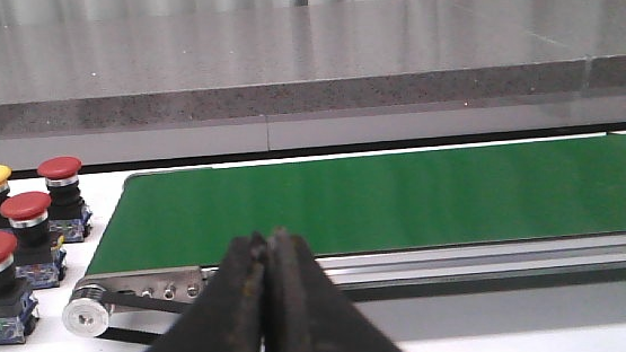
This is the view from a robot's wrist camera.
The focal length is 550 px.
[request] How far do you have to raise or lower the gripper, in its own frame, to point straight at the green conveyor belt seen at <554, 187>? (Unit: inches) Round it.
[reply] 4 inches down.
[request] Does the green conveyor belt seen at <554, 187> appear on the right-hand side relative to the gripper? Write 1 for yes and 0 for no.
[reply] 1
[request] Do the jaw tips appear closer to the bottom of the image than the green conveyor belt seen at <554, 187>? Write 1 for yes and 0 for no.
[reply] 1.
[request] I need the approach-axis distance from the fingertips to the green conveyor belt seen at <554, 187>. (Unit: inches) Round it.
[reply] 11 inches.
